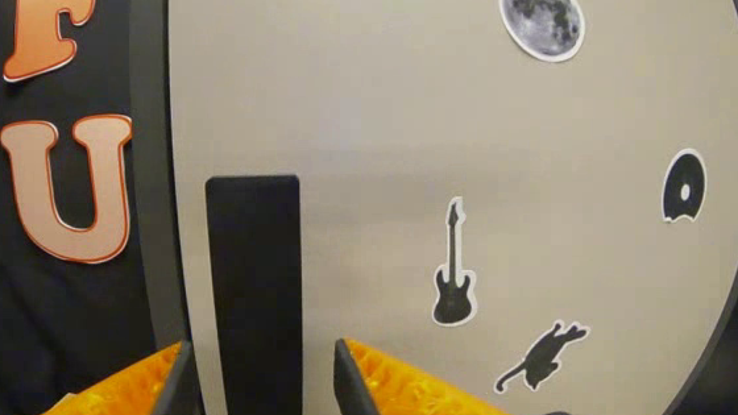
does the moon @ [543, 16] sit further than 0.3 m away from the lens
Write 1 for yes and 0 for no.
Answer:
0
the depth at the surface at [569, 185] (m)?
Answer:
Estimated at 0.179 m.
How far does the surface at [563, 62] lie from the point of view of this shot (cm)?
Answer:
Approximately 16.8 cm.
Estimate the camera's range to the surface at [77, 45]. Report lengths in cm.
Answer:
Roughly 54.0 cm from the viewpoint.
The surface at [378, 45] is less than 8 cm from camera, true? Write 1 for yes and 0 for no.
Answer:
0
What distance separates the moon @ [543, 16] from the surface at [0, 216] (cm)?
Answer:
Just about 85.2 cm.
